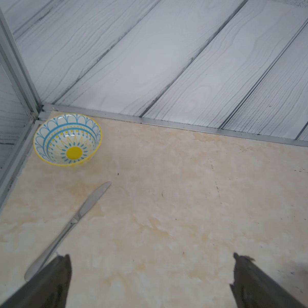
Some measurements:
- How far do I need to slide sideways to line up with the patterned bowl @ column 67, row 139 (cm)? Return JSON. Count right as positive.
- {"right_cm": -16.7}
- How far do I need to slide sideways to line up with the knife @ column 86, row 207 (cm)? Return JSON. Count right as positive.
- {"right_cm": -10.6}
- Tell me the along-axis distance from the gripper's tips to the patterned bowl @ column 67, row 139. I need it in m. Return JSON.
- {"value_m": 0.290}
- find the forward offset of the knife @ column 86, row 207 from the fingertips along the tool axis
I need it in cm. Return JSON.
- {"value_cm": 18.0}
